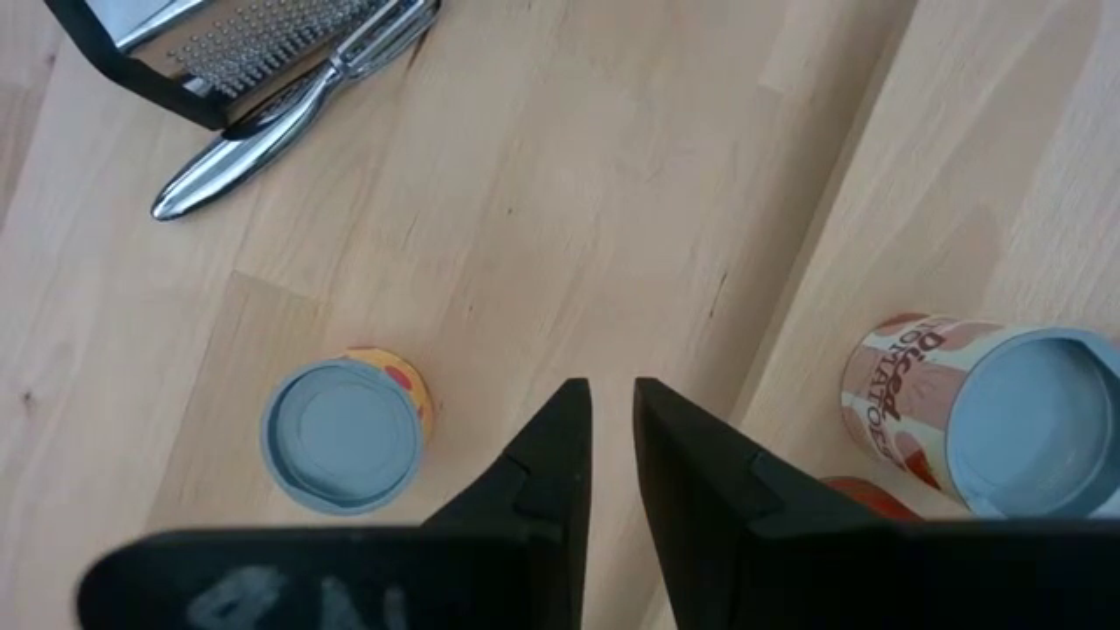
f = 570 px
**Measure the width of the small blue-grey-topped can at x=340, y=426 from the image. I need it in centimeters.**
roughly 6.3cm

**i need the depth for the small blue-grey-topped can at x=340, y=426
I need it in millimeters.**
roughly 233mm

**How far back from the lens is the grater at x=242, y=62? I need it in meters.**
roughly 0.209m

